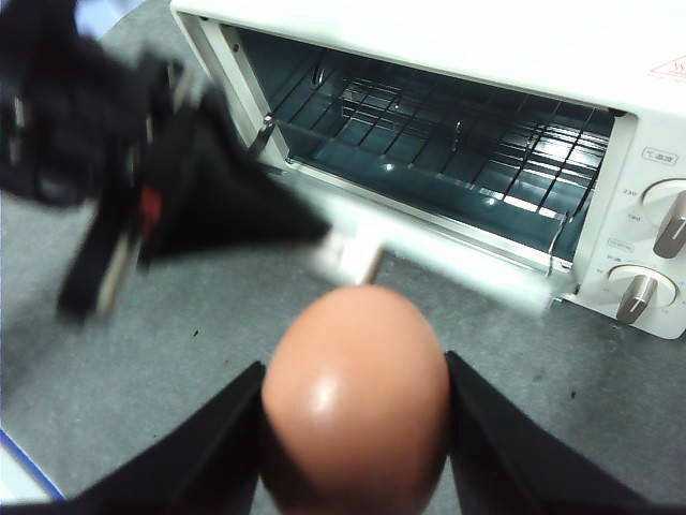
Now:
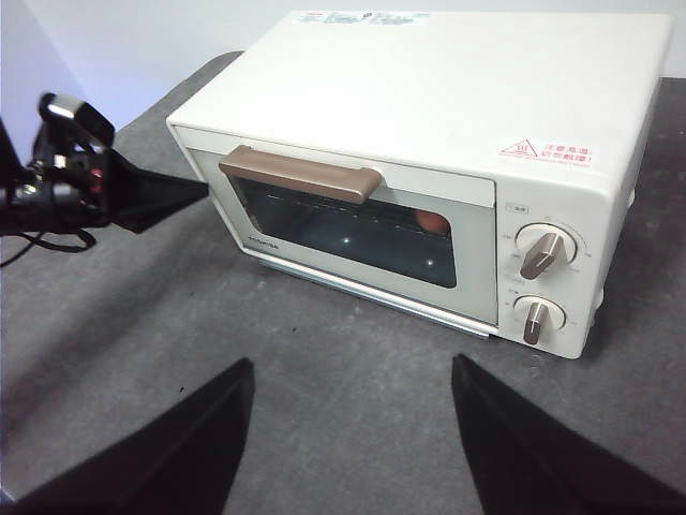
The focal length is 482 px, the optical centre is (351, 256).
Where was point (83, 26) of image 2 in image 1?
out of view
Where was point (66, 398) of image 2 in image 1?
[69, 334]
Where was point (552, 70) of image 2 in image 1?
out of view
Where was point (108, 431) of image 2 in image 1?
[115, 375]
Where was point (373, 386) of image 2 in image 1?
hidden
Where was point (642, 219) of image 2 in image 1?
out of view
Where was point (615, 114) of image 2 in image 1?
out of view
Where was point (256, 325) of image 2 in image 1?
[280, 265]
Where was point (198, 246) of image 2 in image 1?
hidden
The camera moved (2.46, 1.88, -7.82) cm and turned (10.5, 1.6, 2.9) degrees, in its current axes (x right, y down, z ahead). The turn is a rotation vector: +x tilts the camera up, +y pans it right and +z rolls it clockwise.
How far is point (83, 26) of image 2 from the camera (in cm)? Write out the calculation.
Same point in image 1: out of view, so can't triangulate
Estimated depth ≈ 116.2 cm
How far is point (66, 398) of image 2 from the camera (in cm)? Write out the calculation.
Same point in image 1: (69, 334)
Lens distortion: small
With the camera's turn undone = (69, 334) rotated by (-10.5, -1.6, -2.9) degrees = (42, 447)
Shift in y = 447 - 398 = 49 px
Pixels from centre = 447 - 256 = 191 px
Depth = (focal length × move down - pixels from centre × move ahead) / shift = (482 × 1.88 - 191 × (-7.82)) / 49 = (906.16 - (-1493.62)) / 49 = 2399.78 / 49 = 49.0 cm
